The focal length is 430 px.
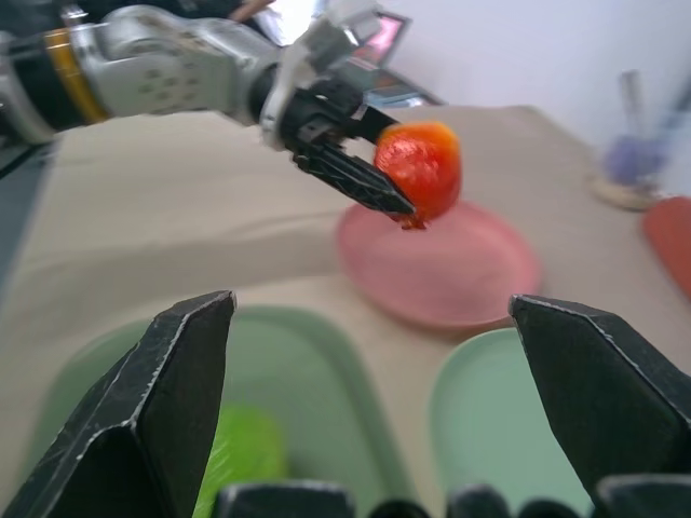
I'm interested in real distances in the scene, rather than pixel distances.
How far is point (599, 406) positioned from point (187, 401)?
69 mm

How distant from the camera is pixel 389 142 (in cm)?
29.7

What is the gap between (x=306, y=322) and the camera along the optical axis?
334 mm

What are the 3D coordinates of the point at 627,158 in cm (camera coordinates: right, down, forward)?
(36.9, -13.0, 54.8)

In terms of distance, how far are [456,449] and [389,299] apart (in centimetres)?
12.5

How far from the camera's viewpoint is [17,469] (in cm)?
23.4

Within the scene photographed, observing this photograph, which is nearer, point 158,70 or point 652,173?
point 158,70

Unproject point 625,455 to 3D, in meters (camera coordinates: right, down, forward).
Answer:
(0.044, 0.031, 0.066)

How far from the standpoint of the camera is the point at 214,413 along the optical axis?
0.084 metres

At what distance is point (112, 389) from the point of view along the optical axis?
2.43 inches

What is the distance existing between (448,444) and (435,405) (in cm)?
2.5

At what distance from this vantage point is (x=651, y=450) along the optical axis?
61 mm

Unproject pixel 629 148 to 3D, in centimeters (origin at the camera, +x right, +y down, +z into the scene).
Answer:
(36.9, -14.2, 54.4)

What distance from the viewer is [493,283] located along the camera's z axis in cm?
40.2

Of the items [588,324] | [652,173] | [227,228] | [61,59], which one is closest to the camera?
[588,324]

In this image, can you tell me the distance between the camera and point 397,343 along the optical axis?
1.092 ft

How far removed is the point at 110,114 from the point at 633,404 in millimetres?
332

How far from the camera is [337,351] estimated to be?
31.7cm

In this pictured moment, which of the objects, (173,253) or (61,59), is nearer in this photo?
(61,59)

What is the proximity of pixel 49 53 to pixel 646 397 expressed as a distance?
0.337 meters

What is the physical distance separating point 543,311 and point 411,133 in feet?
0.743

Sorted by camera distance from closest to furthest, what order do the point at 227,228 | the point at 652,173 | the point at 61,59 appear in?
the point at 61,59, the point at 227,228, the point at 652,173

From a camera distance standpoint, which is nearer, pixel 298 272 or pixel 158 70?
pixel 158 70
